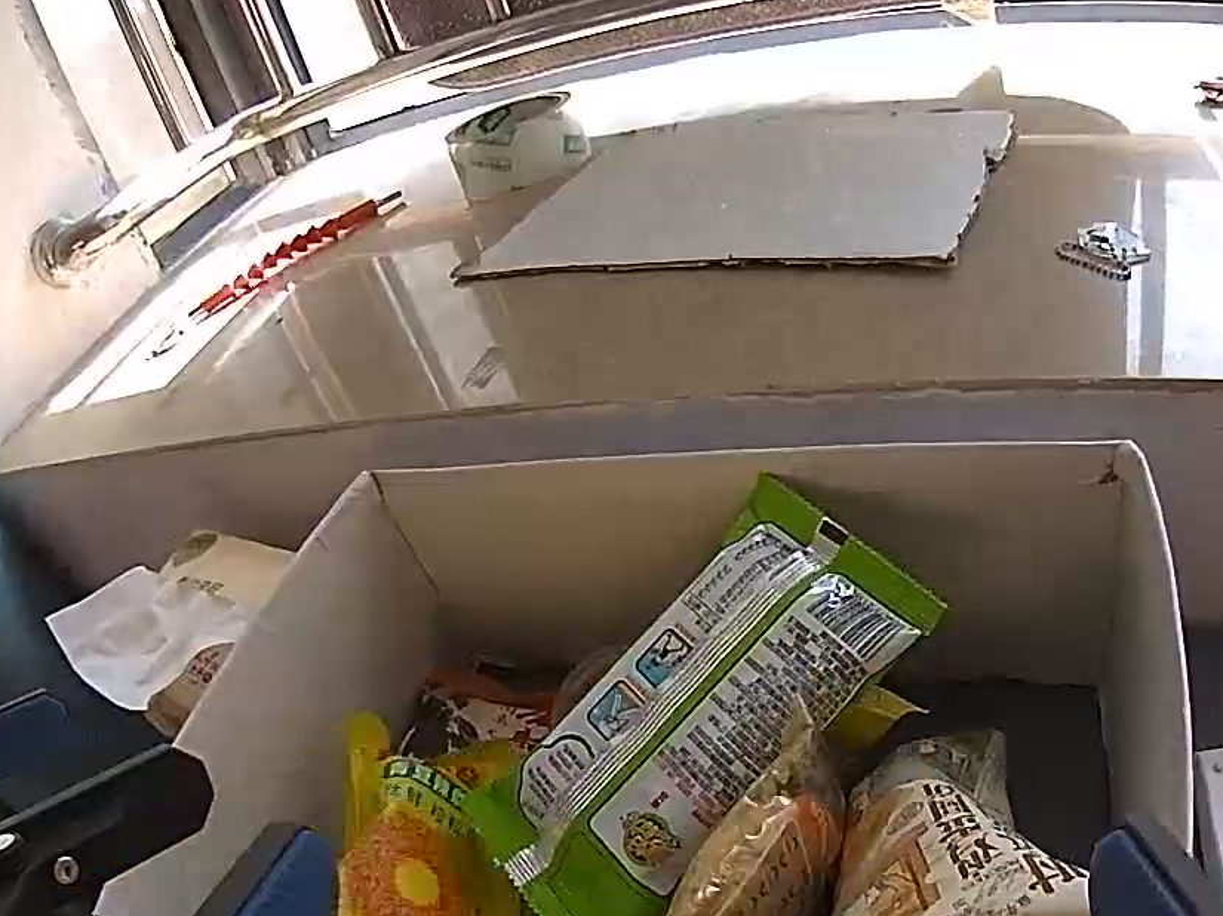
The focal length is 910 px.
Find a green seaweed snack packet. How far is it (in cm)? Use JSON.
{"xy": [799, 611], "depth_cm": 26.9}
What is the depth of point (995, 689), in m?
0.345
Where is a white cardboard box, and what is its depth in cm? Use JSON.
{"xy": [1038, 544], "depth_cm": 28.7}
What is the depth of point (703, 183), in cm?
48.8
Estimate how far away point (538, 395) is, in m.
0.362
